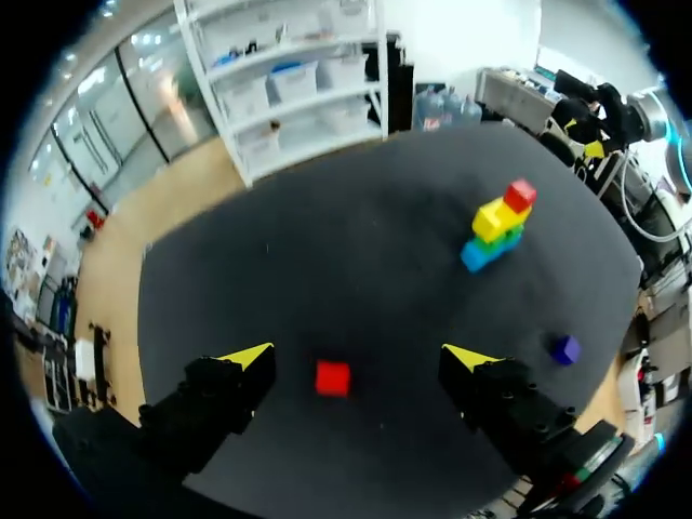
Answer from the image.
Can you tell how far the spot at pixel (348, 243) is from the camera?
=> ~32.4 cm
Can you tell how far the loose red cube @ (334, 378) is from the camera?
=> ~20.5 cm
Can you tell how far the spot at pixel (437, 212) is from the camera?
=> ~34.6 cm
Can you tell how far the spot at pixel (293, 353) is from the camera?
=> ~24.9 cm
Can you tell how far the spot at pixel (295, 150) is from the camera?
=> ~142.3 cm
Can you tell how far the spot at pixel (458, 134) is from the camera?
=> ~49.0 cm
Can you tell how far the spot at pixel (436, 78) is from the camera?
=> ~158.8 cm
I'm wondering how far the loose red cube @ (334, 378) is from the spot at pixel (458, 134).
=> ~61.5 cm
